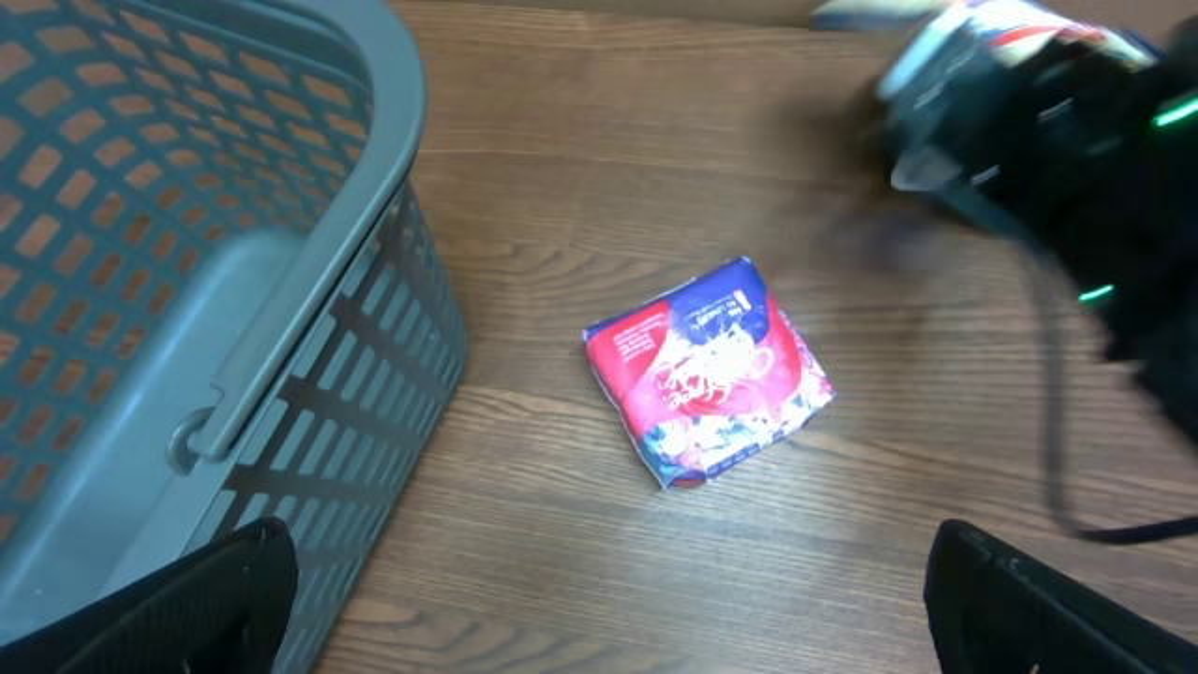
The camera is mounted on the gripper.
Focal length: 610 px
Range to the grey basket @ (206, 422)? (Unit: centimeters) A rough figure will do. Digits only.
18

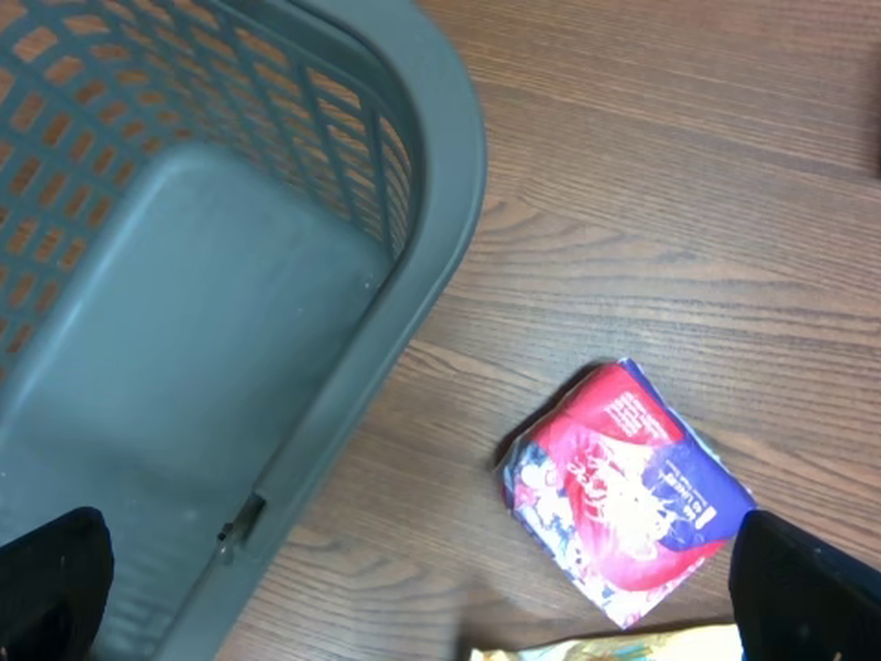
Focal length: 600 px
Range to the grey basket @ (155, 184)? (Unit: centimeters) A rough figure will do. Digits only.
46

